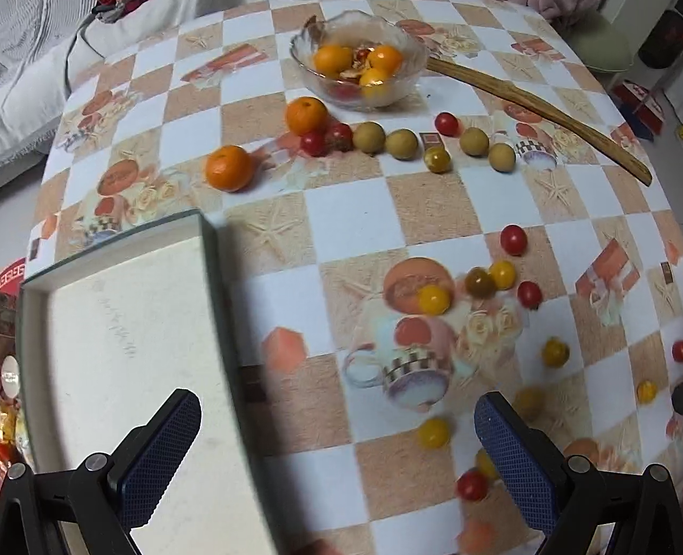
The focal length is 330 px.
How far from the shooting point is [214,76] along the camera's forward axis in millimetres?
304

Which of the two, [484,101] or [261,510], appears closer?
[261,510]

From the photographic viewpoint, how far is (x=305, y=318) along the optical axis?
8.89 inches

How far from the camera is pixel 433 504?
0.186 metres

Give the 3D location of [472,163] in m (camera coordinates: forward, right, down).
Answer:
(0.265, 0.116, -0.102)

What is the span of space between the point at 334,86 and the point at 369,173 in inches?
3.21

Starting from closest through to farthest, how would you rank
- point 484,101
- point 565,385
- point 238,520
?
1. point 238,520
2. point 565,385
3. point 484,101

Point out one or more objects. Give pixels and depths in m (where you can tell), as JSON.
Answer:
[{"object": "clear glass bowl", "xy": [359, 60]}, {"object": "long curved wooden stick", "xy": [546, 110], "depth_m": 0.280}, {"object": "covered sofa", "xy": [12, 66]}, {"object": "counter", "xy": [466, 210], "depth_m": 0.251}, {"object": "shallow white rectangular tray", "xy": [129, 360], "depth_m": 0.210}]

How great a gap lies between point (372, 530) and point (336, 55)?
40.1 cm

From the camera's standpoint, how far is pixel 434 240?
243 mm

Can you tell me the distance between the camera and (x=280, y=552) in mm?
151

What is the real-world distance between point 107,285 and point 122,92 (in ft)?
0.902

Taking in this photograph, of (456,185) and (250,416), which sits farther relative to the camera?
(456,185)

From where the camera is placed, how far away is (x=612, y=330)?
220 mm

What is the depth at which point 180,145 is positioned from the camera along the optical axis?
0.274 m

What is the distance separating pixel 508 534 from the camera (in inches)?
6.73

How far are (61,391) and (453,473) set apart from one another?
330mm

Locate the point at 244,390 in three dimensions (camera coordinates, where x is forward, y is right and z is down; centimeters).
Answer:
(21.0, -6.7, 7.7)
